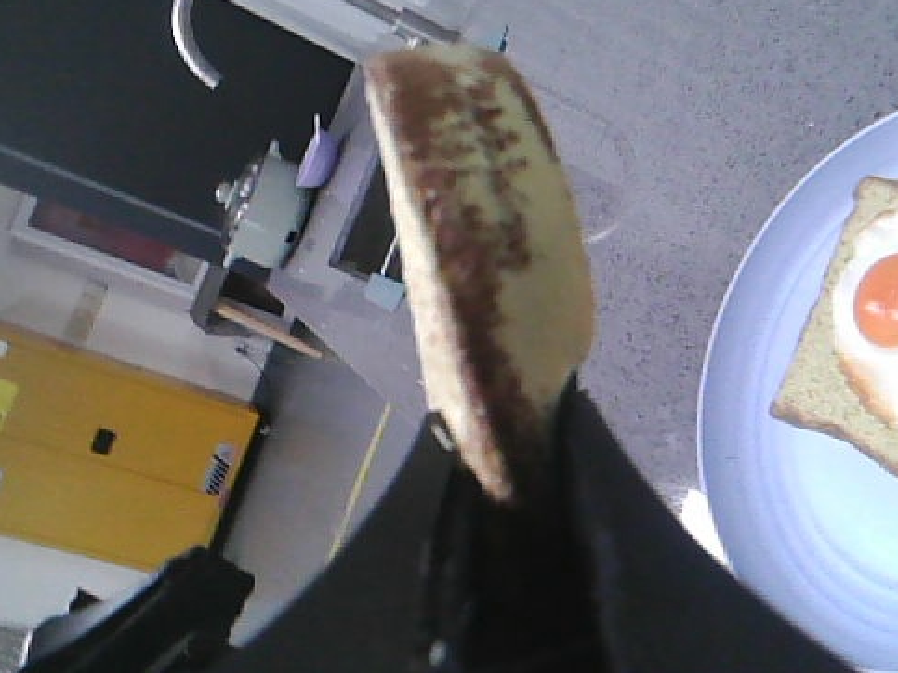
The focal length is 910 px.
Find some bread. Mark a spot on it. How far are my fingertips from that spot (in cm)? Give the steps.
Where the fingertips would meet: at (519, 475), depth ≈ 11.7 cm
Bread: at (495, 263), depth ≈ 10.0 cm
Ahead = object depth - fingertip depth = 10.0 - 11.7 = -1.7 cm
Right of the fingertips ≈ -0.3 cm
Down from the fingertips ≈ -2.8 cm
Distance = sqrt(ahead^2 + right^2 + down^2) = sqrt((-1.7)^2 + (-0.3)^2 + (-2.8)^2) = 3.3 cm
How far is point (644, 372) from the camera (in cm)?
55.8
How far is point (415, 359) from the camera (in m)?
0.967
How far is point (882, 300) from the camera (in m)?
0.353
